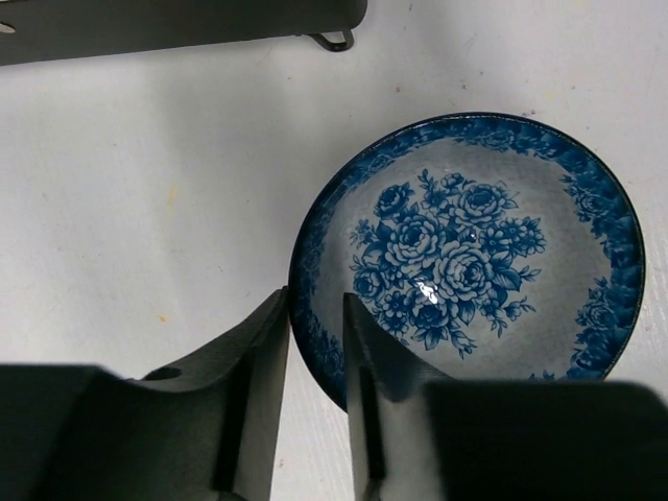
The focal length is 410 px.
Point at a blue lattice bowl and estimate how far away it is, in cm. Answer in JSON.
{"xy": [485, 237], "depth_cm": 17.5}
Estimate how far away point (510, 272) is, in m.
0.18
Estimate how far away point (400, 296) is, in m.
0.18
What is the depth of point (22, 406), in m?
0.03
